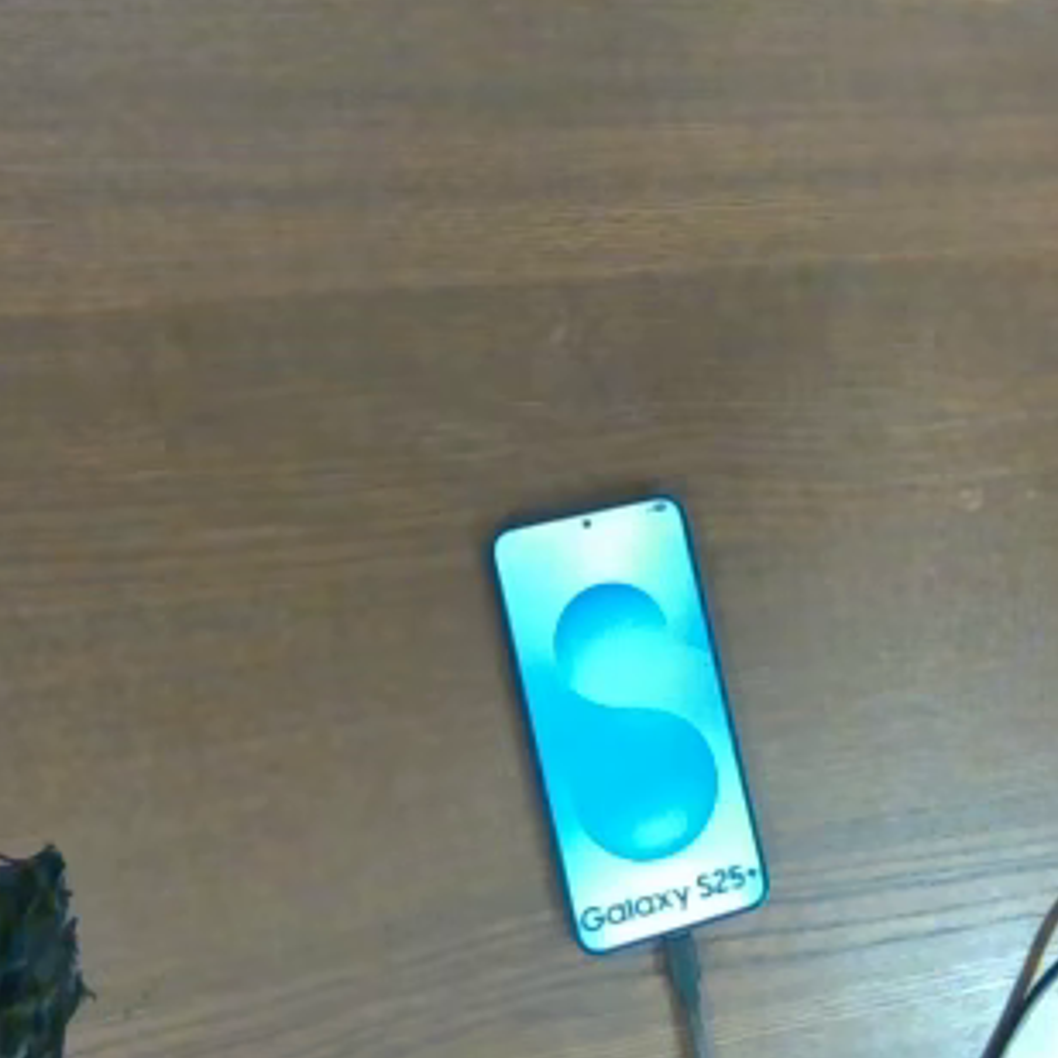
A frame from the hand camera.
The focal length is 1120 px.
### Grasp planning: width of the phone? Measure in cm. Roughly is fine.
7

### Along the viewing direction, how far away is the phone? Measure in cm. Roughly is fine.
41

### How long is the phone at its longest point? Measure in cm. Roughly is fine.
16

